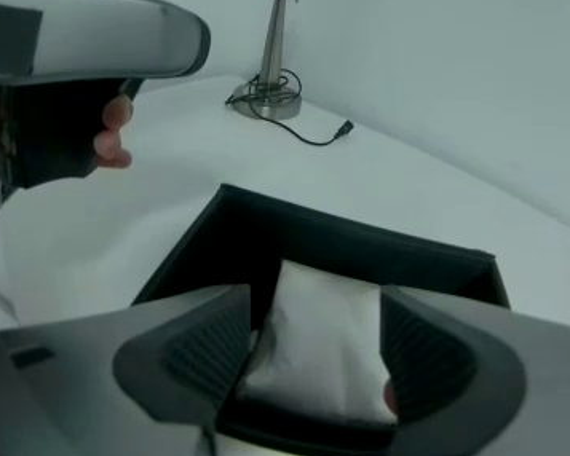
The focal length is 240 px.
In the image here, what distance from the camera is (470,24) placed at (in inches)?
9.61

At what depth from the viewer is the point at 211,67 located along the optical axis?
58.1 centimetres

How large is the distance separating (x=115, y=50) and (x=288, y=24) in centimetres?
61.4

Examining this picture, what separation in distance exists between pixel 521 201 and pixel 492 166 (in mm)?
95

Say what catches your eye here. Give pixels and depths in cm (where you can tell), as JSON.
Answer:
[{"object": "tissue pack", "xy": [310, 367]}, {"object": "box wall", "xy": [334, 231], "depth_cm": 15.1}]

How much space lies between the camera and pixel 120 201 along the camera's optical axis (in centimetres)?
26.6

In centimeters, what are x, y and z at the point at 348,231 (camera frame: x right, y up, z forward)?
(3.9, -0.3, 14.8)

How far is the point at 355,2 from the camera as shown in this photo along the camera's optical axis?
34.1cm

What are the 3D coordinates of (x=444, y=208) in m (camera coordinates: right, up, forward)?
(0.241, 0.021, 0.323)

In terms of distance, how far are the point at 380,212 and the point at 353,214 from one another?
40 millimetres

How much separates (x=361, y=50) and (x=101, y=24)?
519 mm

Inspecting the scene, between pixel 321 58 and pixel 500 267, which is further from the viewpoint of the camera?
pixel 321 58

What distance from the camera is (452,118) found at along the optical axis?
36.6 centimetres

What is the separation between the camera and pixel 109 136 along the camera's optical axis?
98 mm

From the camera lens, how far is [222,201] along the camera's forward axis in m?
0.158

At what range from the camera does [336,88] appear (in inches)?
19.31

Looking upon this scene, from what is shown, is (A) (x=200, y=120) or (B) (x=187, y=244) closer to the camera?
(B) (x=187, y=244)
